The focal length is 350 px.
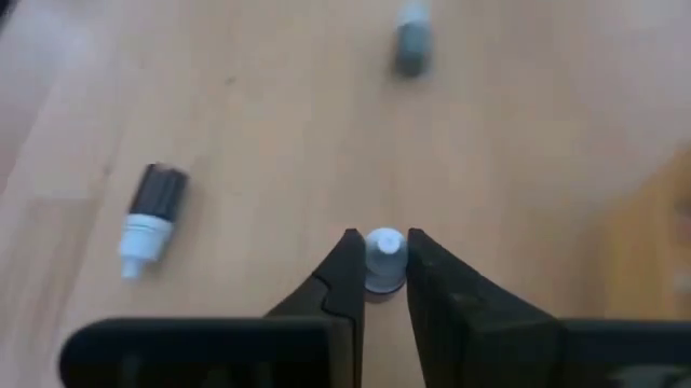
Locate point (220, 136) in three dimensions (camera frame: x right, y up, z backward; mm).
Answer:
(-63, 30, -178)

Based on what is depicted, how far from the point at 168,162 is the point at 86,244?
5.0 centimetres

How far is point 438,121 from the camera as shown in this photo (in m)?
0.184

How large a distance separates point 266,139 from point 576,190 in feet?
0.505

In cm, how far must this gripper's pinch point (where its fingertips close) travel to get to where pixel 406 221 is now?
5.5

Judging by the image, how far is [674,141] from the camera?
0.181 meters

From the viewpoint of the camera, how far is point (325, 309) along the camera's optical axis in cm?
6.1

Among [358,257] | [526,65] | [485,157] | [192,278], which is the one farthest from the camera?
[526,65]

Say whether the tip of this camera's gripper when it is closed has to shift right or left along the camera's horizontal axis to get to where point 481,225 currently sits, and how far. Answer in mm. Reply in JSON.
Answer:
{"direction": "right", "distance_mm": 51}

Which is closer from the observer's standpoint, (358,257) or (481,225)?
(358,257)

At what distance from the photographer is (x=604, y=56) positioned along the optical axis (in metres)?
0.204

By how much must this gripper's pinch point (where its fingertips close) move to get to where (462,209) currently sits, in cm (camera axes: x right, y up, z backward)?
(4.4, 1.2, -5.5)

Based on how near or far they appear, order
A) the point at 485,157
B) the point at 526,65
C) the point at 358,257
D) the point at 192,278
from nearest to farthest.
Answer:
the point at 358,257 → the point at 192,278 → the point at 485,157 → the point at 526,65

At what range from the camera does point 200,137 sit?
17.8 cm

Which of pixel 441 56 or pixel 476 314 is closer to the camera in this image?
pixel 476 314

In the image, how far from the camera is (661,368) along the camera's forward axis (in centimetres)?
3.6

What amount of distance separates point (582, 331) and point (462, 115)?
0.536 feet

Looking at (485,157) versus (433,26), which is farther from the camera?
(433,26)

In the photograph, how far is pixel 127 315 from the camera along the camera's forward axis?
0.143 metres

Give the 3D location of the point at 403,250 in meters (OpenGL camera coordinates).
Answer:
(0.016, -0.015, -0.098)

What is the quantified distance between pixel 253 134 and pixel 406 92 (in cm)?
8.5

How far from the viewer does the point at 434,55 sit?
20.2 centimetres

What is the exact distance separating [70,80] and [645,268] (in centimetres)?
28.1

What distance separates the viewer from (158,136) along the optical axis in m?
0.178

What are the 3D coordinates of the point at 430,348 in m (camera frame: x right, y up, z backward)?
(0.019, -0.034, -0.079)

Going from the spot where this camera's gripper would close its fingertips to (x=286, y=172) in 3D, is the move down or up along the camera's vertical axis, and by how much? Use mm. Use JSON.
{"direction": "up", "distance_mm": 29}

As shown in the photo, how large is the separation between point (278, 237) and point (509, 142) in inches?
4.90
